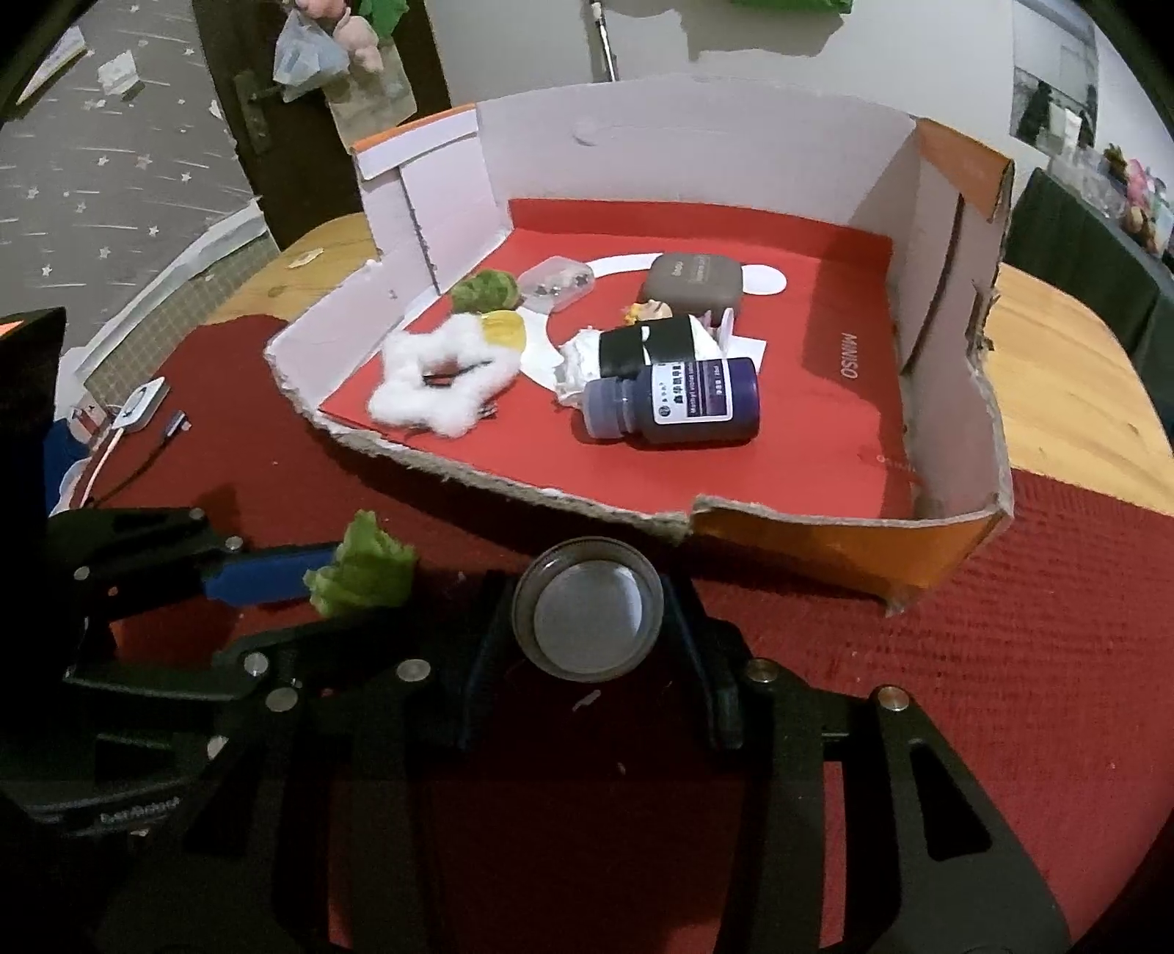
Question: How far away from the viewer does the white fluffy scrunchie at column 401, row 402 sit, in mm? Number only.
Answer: 169

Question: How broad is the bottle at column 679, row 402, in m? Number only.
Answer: 0.027

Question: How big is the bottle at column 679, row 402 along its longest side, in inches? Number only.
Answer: 2.3

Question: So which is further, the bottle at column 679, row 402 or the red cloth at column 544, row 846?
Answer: bottle

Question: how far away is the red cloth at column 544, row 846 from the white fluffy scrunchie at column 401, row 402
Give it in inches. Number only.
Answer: 6.4

